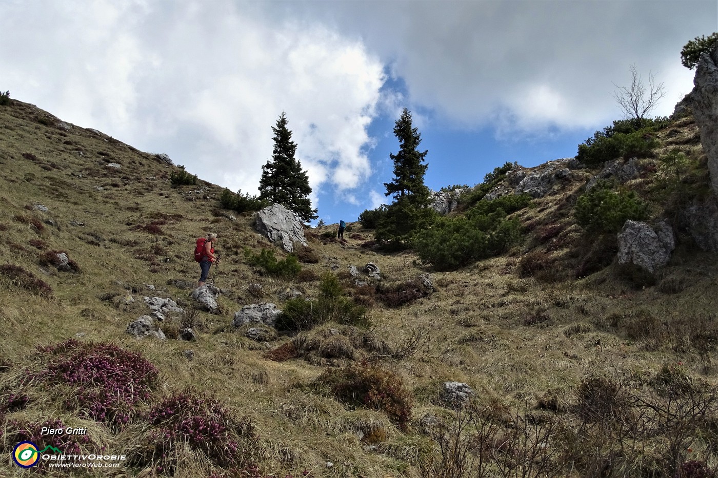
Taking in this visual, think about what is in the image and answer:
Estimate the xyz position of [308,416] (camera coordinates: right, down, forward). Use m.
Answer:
(-0.61, 2.18, 4.57)

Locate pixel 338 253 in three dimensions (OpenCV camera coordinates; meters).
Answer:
(-1.31, 0.96, 24.12)

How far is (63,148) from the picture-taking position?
30.0 m

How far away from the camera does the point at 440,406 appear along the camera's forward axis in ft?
18.1

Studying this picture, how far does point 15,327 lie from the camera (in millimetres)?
4781

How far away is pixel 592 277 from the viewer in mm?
11906

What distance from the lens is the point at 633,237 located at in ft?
36.8

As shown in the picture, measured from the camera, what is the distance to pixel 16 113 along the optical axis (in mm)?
33531

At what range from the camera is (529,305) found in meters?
11.1

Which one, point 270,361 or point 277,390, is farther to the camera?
point 270,361

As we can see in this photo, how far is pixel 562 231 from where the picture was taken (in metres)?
16.8

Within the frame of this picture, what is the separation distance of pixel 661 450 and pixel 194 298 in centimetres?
1044

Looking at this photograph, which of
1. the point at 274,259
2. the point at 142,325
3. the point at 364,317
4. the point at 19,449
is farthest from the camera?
the point at 274,259

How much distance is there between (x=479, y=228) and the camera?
20.7m

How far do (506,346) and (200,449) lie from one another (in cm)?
696

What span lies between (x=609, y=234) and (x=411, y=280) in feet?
23.7

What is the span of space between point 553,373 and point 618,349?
1.76 metres

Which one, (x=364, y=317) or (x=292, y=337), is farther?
(x=364, y=317)

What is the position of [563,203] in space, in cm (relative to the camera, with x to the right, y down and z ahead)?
(1114, -192, 2025)

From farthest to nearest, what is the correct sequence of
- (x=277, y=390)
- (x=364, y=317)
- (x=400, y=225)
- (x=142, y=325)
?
(x=400, y=225) → (x=364, y=317) → (x=142, y=325) → (x=277, y=390)

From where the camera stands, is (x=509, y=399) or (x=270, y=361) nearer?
(x=509, y=399)

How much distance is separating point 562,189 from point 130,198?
28.0 m

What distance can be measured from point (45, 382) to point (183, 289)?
8939 millimetres
